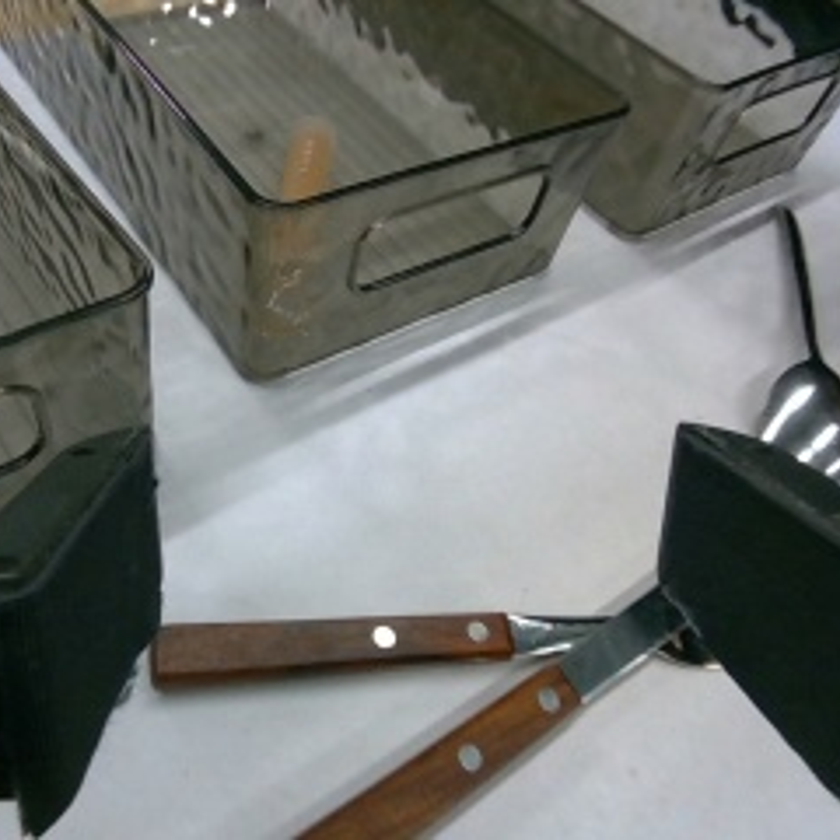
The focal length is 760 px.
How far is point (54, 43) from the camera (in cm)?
29.7
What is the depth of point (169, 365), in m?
0.263
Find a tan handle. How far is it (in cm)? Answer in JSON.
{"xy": [208, 656], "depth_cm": 19.5}
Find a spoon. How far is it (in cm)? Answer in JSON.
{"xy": [810, 418], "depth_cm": 28.5}
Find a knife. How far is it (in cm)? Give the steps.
Position in the image: (418, 796)
Edges: (482, 711), (516, 760)
Apparent size = sqrt((516 - 482)^2 + (760 - 711)^2) = 60 px
Actual size: about 1.5 cm
Distance = focal length * actual size / apparent size = 760 * 1.5 / 60 = 19.0 cm
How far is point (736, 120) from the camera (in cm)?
32.3
